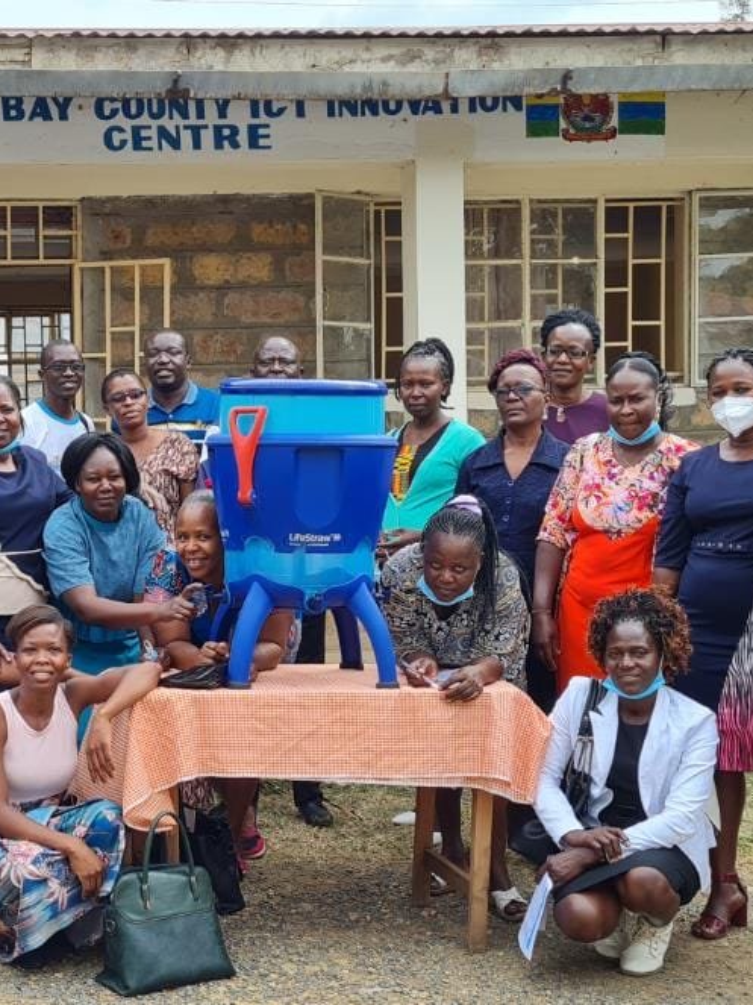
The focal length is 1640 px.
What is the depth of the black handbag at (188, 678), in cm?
460.9
